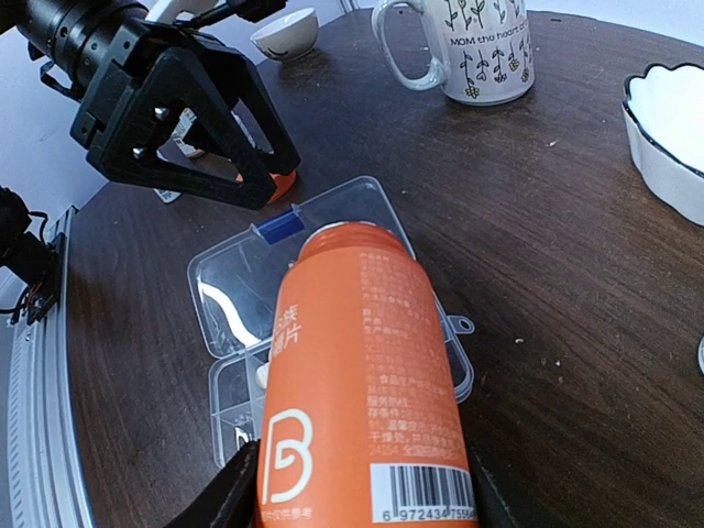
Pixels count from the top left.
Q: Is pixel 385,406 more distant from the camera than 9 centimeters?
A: No.
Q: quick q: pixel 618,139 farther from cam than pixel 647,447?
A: Yes.
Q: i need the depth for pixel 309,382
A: About 7.7 centimeters.
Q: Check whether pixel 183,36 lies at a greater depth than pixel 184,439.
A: No.
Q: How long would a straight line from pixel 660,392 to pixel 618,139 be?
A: About 17.9 centimeters.
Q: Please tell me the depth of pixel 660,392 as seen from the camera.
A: About 11.7 centimeters.
